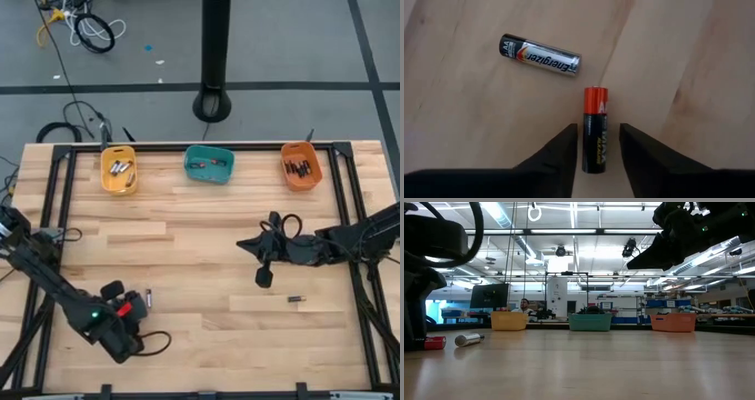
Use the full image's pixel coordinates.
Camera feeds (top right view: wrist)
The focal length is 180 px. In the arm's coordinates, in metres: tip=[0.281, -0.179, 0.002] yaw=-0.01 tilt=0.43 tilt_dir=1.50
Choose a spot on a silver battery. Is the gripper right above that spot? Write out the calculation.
Silver battery: at (541, 55)
Spot straight below the gripper: (597, 131)
Error right in the picture ≈ -0.033 m
Error up in the picture ≈ 0.045 m
Picture right, in the arm's axes = (cos(yaw), sin(yaw)) = (cos(-0.01), sin(-0.01)) = (1.000, -0.010)
Picture up, in the arm's axes = (-sin(yaw), cos(yaw)) = (0.010, 1.000)
Move = error right × picture right + error up × picture up = -0.033 × (1.000, -0.010) + 0.045 × (0.010, 1.000) = (-0.033, 0.045) m
Target = tip + move = (0.281, -0.179) + (-0.033, 0.045) = (0.248, -0.134) m
Length of the move = √((-0.033)² + 0.045²) = 0.056 m
Lined up (within 0.02 m)? 0.056 ≥ 0.02, so no
